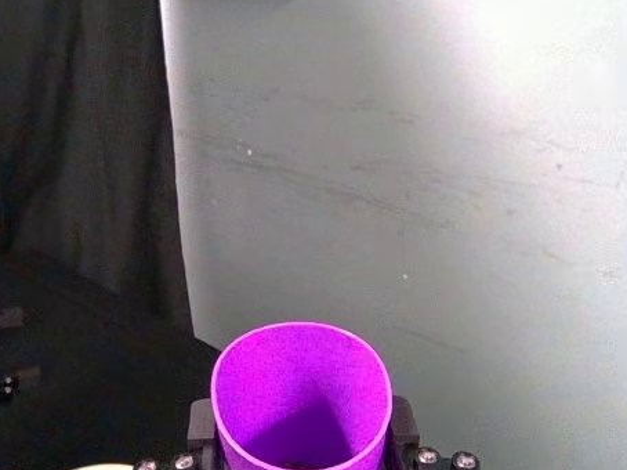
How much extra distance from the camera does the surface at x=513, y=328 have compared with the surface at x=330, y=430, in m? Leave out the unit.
0.594

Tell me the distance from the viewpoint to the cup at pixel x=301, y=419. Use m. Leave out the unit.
0.174

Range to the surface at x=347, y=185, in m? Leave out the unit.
0.856

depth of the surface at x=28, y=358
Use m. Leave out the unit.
0.641

